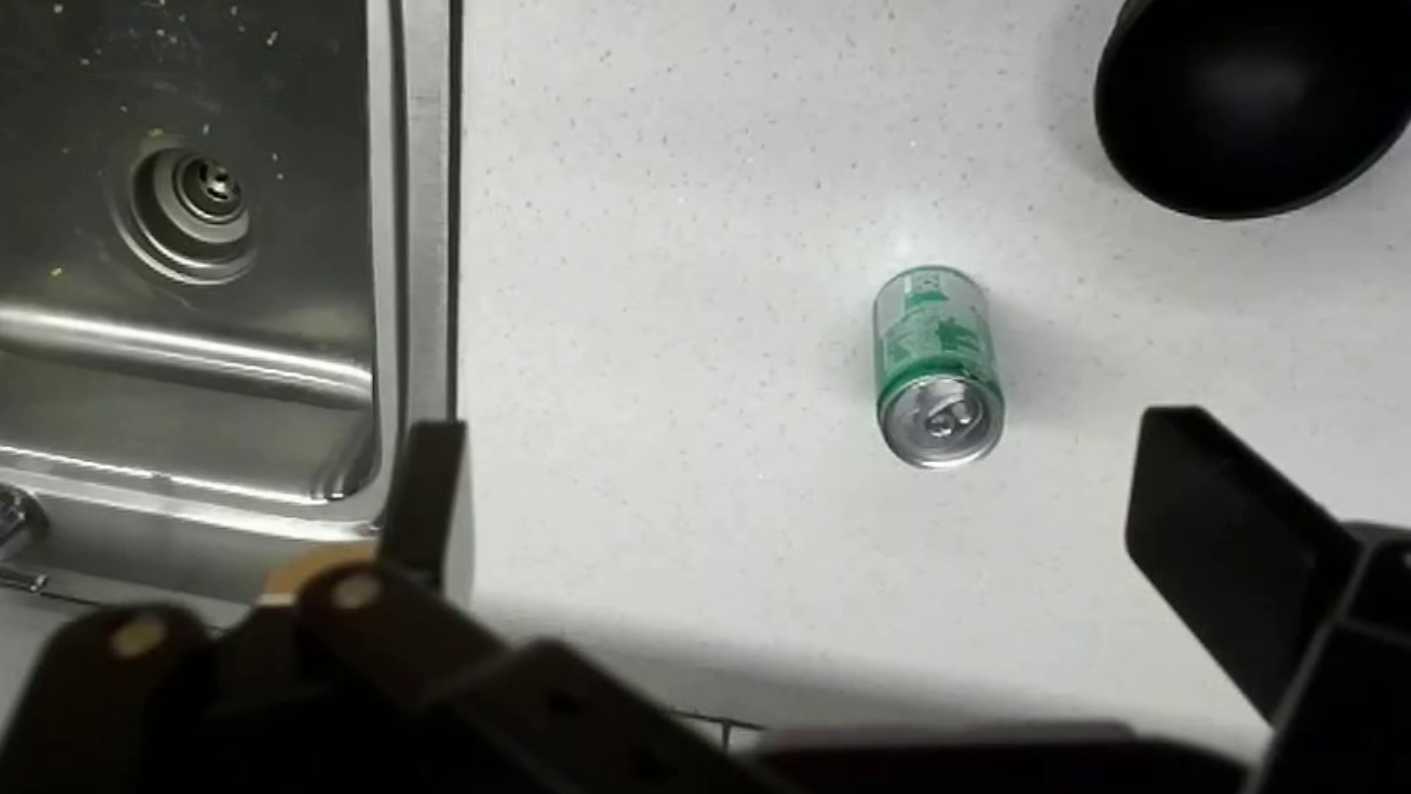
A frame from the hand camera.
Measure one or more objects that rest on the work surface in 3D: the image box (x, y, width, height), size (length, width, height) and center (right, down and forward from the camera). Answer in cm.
green soda can: [873, 266, 132, 203]; [5.8, 5.4, 10.1]; [11.0, -2.4, 61.7] cm

